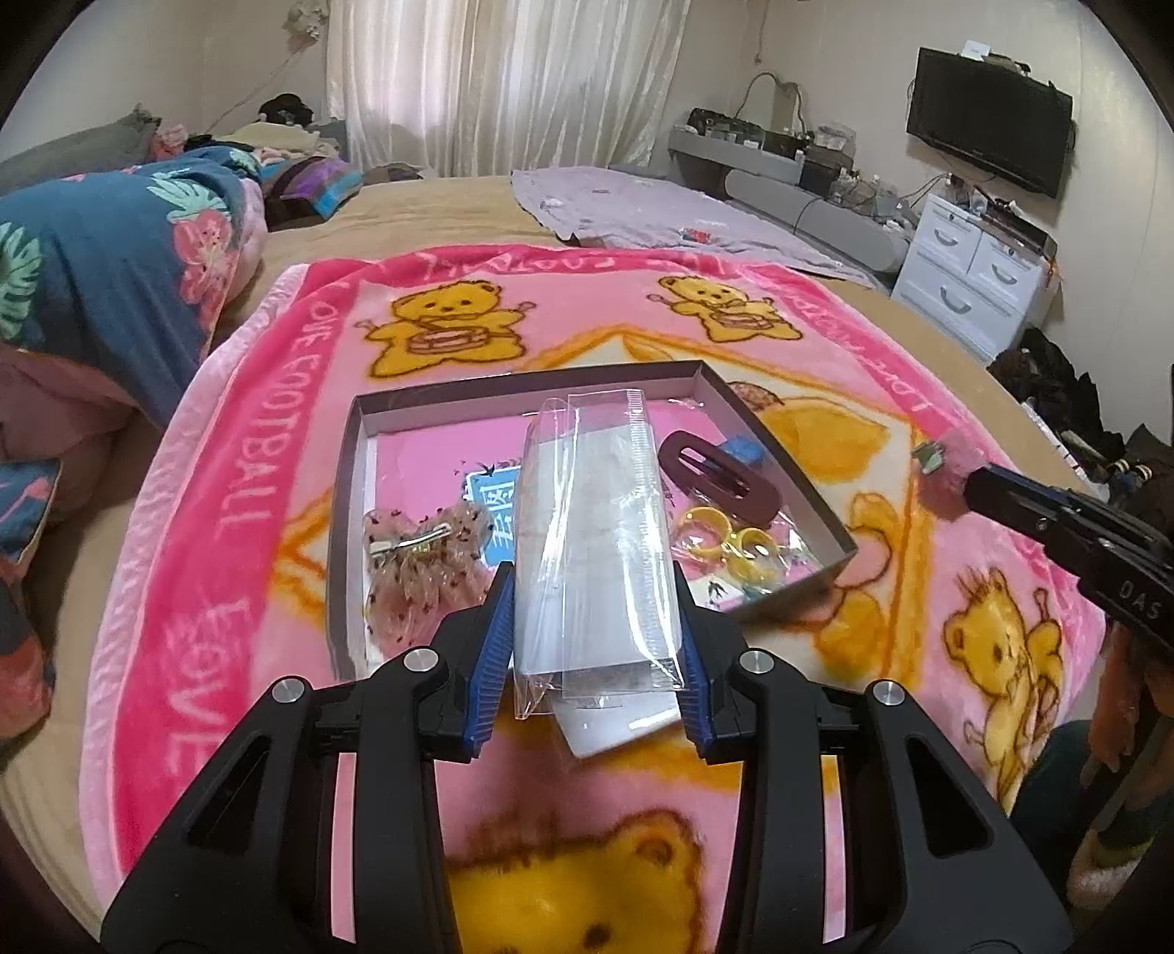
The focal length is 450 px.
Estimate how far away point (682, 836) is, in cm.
15.4
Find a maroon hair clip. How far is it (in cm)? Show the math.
Position in the image: (716, 478)
Opposite edges: (707, 500), (732, 456)
Apparent size = √((732 - 707)² + (500 - 456)²) = 51 px
Real size ≈ 3.5 cm
Depth = focal length × real size / apparent size = 450 × 3.5 / 51 = 30.9 cm
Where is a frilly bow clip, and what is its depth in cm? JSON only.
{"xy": [423, 566], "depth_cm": 22.0}
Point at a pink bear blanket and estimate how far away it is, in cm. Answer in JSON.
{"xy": [243, 412], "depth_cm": 33.7}
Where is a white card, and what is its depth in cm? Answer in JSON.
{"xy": [624, 723], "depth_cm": 18.6}
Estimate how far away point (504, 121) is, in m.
1.96
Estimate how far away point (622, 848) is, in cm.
15.0
